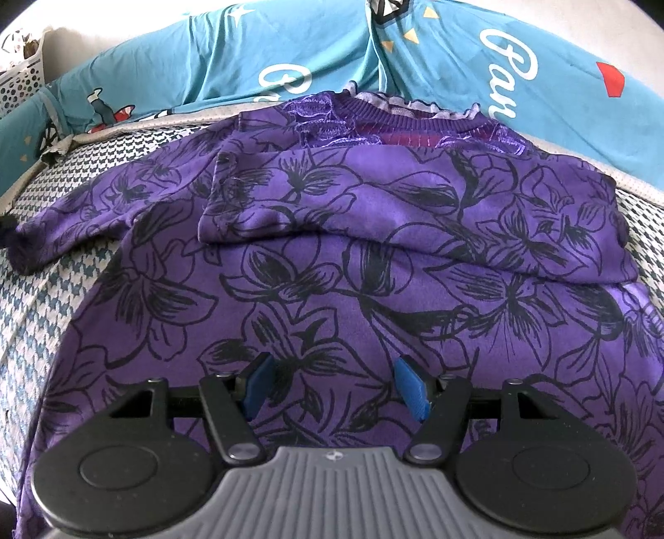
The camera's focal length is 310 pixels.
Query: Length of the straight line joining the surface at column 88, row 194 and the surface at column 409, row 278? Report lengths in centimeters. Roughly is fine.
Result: 35 centimeters
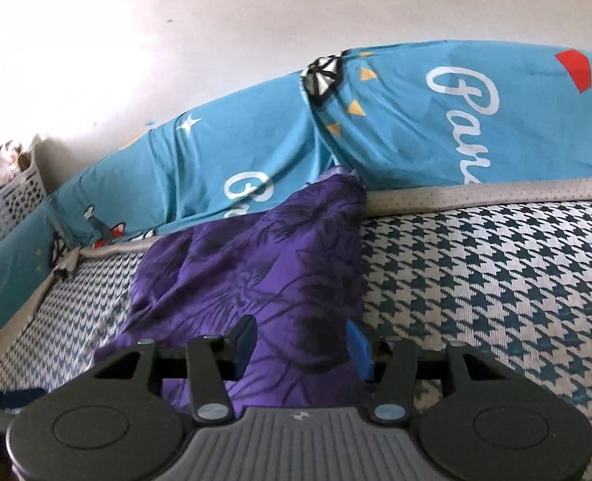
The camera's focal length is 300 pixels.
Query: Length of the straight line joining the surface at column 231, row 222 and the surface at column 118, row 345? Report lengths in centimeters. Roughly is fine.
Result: 17 centimeters
